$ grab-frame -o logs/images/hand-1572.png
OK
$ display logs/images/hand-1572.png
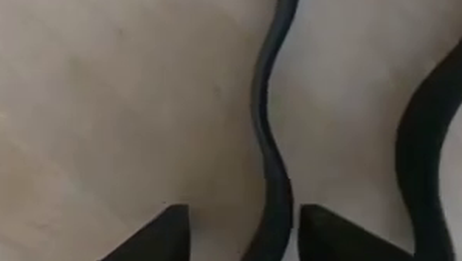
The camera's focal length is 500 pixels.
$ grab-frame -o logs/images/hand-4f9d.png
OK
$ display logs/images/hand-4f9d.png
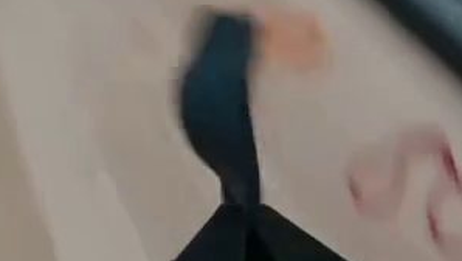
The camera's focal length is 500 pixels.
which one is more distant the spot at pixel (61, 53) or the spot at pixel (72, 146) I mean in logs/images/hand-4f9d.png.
the spot at pixel (61, 53)
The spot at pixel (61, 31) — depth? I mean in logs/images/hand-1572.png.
4 inches
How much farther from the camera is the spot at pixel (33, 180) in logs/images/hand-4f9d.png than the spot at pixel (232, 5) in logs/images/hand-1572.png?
8 inches
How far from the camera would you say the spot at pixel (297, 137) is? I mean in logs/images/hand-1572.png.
4 inches
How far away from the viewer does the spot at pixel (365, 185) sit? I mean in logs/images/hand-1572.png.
4 inches
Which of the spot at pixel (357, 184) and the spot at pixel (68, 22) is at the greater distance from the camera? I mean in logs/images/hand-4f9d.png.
the spot at pixel (68, 22)
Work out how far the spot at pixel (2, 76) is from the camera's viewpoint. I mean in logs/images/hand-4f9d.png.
14 inches
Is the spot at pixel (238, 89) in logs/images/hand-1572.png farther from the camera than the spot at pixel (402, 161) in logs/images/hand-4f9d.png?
no
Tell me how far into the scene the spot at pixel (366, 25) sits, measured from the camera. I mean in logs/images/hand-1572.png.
4 inches
